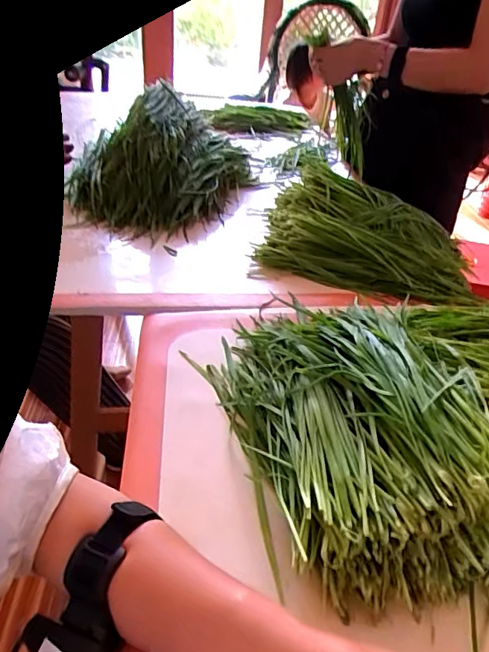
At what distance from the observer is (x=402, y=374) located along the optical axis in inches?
16.15

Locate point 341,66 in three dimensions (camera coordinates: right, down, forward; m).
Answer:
(0.181, -0.487, 0.913)

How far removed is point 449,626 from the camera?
1.144 ft

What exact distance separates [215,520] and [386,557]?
0.14m

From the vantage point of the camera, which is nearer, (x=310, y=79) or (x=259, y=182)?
(x=259, y=182)

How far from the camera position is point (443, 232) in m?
0.82

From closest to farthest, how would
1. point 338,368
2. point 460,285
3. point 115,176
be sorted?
point 338,368 < point 460,285 < point 115,176

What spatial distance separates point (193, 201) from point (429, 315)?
0.43m

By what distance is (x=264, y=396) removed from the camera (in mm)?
483

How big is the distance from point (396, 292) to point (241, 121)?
79.6 centimetres

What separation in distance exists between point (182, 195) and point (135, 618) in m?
0.65

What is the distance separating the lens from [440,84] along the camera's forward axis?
2.811ft

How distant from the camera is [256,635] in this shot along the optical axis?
0.874 ft

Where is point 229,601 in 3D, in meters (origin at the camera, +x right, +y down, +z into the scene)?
(-0.009, 0.161, 0.285)

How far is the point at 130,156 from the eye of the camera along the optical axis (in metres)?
0.83

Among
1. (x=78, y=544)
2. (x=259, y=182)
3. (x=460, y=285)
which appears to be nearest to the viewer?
(x=78, y=544)

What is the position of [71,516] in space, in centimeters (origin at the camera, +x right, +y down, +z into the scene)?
(-11.9, 13.1, 33.5)

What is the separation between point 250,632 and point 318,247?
21.28 inches

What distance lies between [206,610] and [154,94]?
2.897ft

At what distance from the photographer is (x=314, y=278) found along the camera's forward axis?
2.330 ft

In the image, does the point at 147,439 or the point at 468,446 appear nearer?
the point at 468,446

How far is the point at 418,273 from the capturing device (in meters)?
0.70
